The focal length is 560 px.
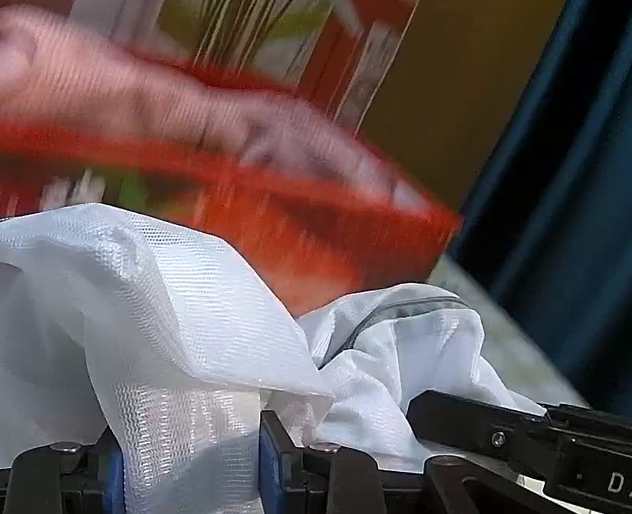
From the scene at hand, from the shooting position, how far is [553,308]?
0.649 metres

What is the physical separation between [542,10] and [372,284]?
647mm

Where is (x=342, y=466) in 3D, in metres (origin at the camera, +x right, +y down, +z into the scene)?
(0.006, 0.036, 0.093)

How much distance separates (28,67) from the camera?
0.209 meters

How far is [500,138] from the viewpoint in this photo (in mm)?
851

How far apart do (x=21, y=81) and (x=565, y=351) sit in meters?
0.608

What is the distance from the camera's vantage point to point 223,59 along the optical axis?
0.595 meters

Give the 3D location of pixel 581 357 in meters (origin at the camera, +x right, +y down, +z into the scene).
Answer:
(0.312, 0.108, 0.589)

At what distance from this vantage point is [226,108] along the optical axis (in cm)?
33.5

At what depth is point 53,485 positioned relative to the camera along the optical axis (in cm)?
7.6

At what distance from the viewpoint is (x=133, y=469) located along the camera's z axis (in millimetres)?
105

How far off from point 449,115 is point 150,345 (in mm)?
744

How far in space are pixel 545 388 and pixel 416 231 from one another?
0.902 feet

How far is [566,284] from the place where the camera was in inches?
25.06

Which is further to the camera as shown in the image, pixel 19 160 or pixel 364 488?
pixel 19 160

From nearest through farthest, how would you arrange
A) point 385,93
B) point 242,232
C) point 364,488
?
point 364,488 → point 242,232 → point 385,93

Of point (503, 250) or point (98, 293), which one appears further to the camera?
point (503, 250)
